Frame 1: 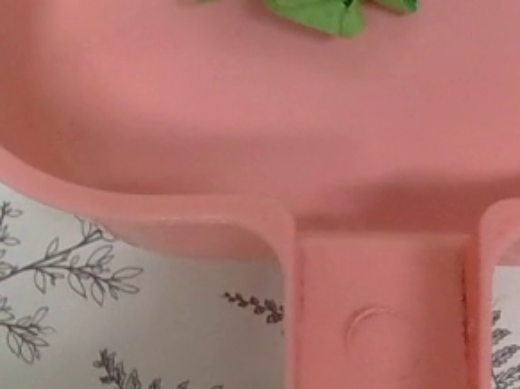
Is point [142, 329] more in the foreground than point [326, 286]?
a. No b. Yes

a

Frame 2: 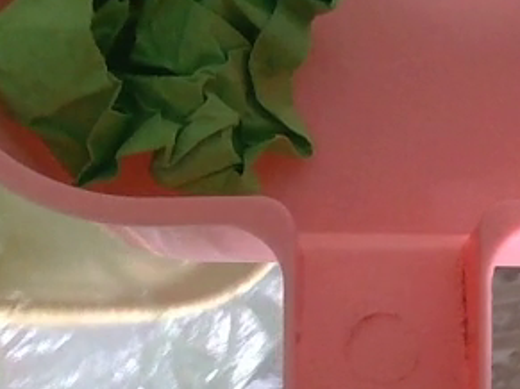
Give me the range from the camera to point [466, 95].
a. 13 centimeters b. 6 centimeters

a

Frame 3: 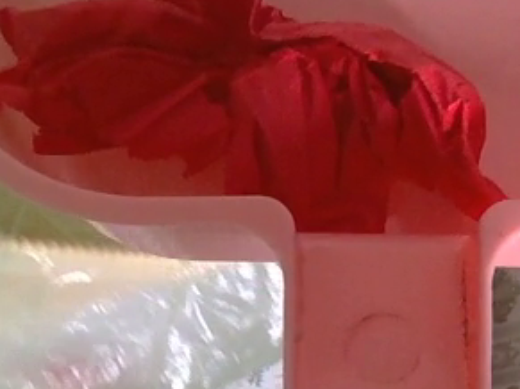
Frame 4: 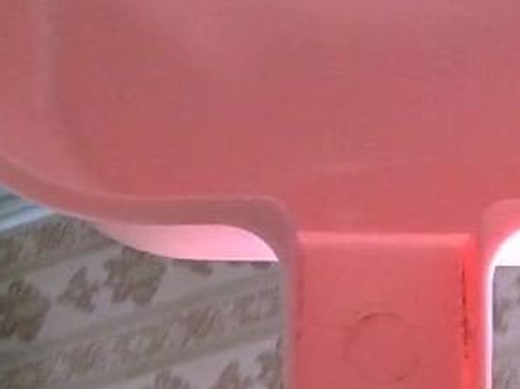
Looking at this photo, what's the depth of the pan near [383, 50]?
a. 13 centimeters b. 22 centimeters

a

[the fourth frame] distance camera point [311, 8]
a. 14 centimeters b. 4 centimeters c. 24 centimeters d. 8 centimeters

a

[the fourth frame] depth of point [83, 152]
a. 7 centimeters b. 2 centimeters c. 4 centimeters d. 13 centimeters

d

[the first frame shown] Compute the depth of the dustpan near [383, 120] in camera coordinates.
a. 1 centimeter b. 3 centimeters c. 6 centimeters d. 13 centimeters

d

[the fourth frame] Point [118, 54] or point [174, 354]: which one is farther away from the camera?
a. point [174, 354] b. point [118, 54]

a

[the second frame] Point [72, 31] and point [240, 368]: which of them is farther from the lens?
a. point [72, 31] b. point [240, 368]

b

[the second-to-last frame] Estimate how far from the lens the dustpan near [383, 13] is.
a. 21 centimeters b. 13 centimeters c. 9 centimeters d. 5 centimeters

b

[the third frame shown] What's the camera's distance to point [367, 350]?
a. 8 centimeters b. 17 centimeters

a

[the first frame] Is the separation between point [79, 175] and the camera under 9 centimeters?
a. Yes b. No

b

